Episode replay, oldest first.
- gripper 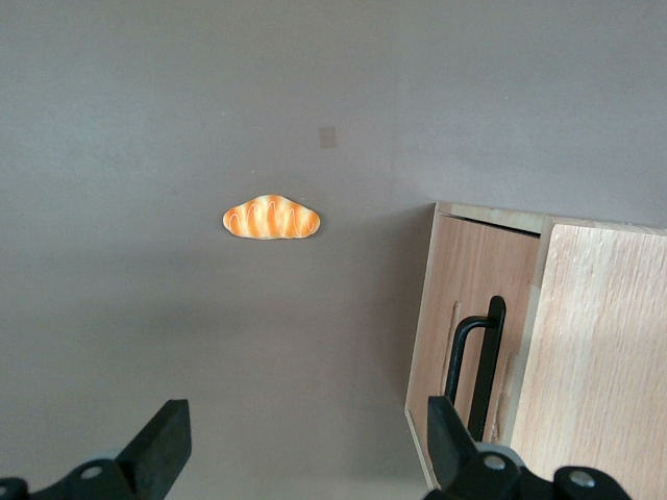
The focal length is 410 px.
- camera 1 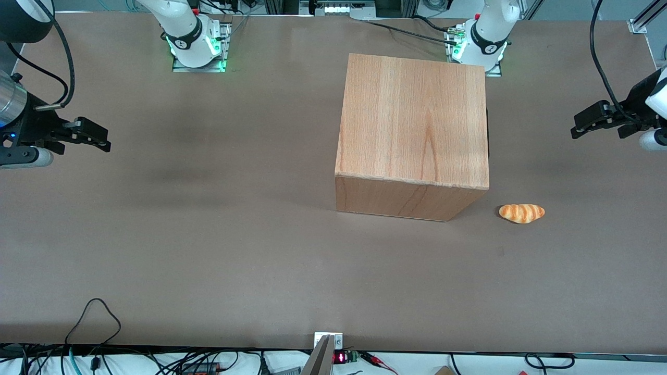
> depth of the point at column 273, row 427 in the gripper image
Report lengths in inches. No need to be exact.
26 in
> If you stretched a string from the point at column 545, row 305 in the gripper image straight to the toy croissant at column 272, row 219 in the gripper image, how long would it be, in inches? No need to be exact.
15 in
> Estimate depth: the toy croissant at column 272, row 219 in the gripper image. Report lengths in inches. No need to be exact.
22 in
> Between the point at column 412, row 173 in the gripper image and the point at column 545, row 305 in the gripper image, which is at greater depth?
The point at column 412, row 173 in the gripper image
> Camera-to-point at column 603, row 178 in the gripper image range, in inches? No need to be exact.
24 in
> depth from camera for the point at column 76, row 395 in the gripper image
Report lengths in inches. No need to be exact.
25 in
